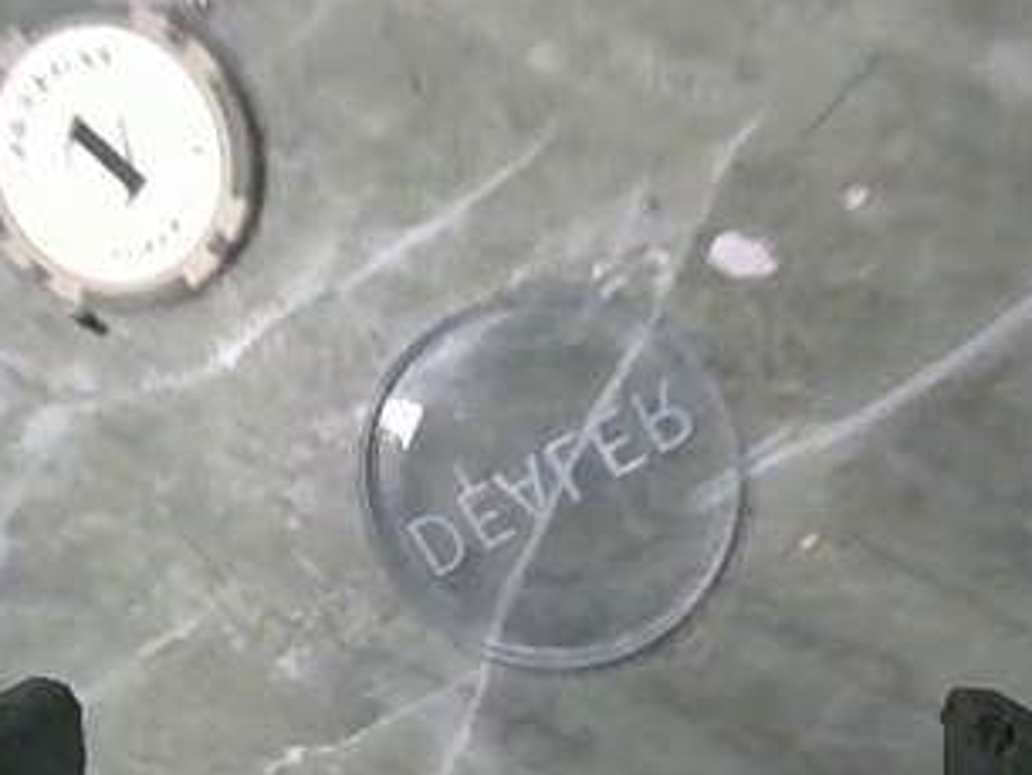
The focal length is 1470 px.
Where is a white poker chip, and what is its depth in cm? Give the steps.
Position in the image: (109, 113)
Opposite edges: (90, 13), (148, 302)
Size in pixels = sqrt((148 - 90)^2 + (302 - 13)^2) = 295 px
Physical size ≈ 3.7 cm
Distance = focal length * physical size / size in pixels = 1470 * 3.7 / 295 = 18.4 cm
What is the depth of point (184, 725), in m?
0.215
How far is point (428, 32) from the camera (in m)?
0.183
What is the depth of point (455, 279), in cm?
19.1
